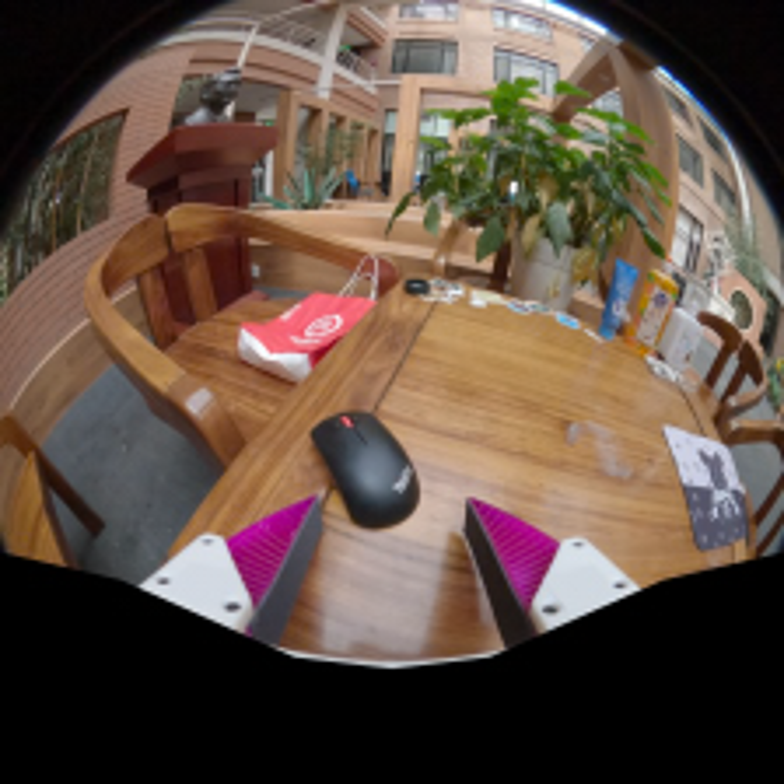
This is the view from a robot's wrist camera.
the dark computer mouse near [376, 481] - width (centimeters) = 5
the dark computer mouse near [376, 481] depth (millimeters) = 194
